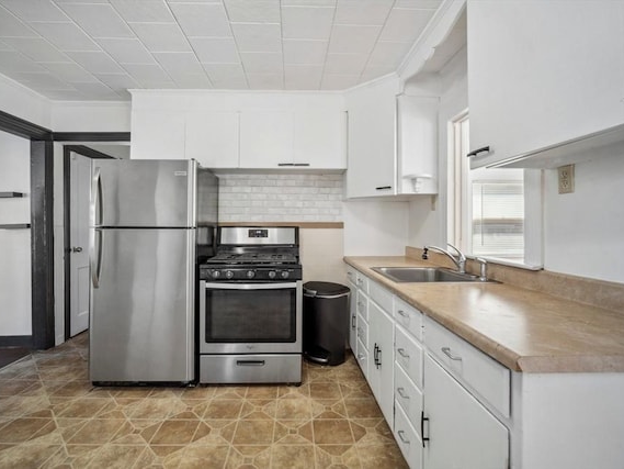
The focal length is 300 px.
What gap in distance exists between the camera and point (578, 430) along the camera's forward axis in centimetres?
75

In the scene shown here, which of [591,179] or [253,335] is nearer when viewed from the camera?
[591,179]

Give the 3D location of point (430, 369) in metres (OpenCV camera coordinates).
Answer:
(0.47, 0.53, 1.19)

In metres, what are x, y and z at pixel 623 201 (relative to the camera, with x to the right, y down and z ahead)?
(1.10, -0.12, 1.09)

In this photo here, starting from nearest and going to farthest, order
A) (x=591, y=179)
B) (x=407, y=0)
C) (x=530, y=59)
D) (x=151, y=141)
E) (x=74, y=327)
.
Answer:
(x=530, y=59)
(x=591, y=179)
(x=407, y=0)
(x=151, y=141)
(x=74, y=327)

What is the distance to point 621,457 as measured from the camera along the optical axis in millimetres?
756

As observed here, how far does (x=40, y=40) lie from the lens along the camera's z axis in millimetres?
2001

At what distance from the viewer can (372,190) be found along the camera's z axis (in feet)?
8.53

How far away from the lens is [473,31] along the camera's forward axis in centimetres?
135

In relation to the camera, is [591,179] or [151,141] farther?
[151,141]

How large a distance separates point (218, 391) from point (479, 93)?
2.46 m

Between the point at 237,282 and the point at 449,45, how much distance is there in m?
2.17

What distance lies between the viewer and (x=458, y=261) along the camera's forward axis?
199cm

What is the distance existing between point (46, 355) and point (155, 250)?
1796 mm

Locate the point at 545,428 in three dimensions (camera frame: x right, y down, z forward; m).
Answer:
(0.56, 0.47, 0.74)

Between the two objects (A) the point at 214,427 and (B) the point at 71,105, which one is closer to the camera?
(A) the point at 214,427

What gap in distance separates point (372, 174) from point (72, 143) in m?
3.08

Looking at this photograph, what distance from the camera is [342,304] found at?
2.65 meters

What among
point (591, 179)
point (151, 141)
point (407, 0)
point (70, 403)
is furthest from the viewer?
point (151, 141)

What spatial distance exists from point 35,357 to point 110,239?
1.65 meters

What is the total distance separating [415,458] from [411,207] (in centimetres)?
216

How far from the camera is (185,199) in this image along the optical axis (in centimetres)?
223

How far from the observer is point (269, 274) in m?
2.31
